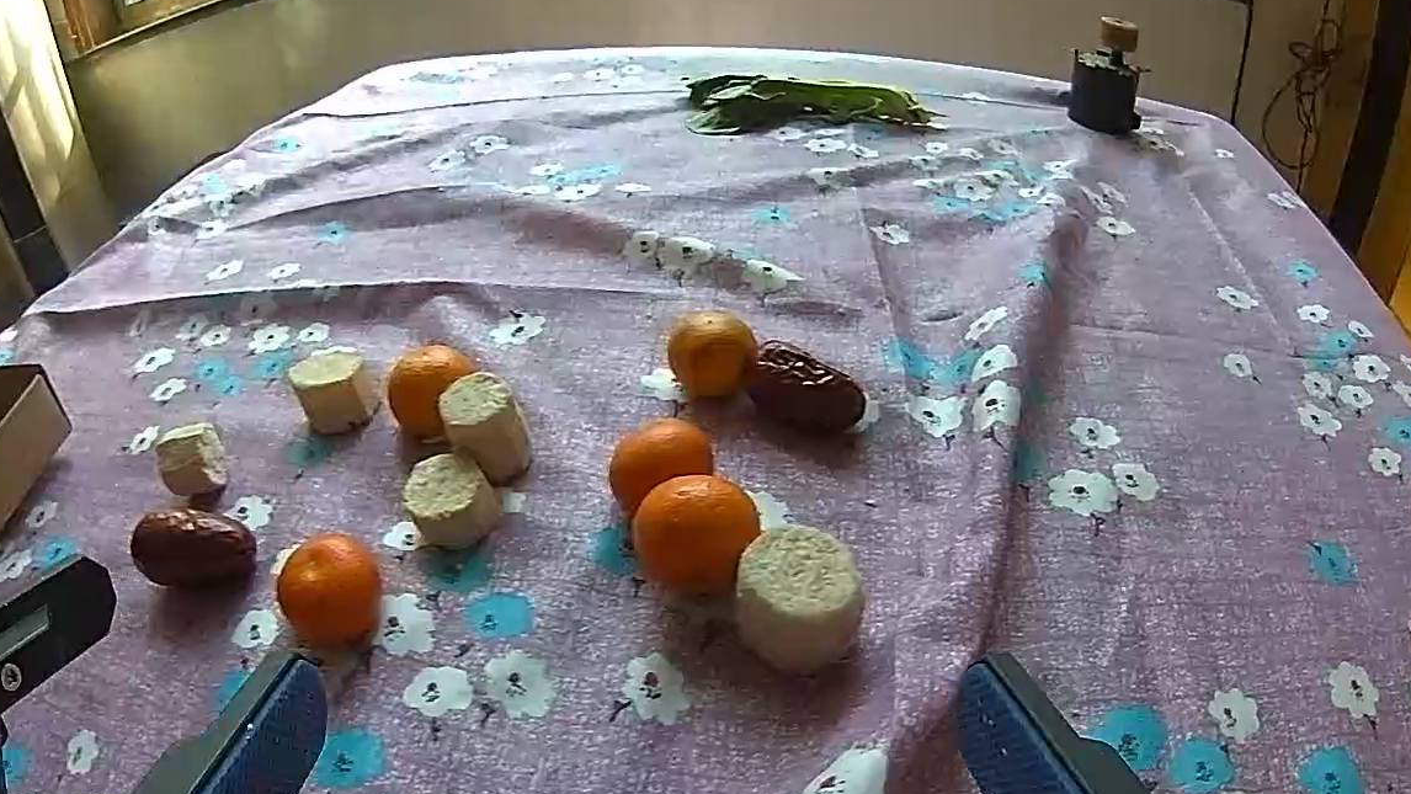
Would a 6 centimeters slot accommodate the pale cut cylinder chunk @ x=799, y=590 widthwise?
yes
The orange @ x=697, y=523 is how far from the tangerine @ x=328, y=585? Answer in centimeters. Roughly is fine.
~11 centimeters
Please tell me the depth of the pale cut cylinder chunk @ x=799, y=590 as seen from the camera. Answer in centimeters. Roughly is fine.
~19 centimeters
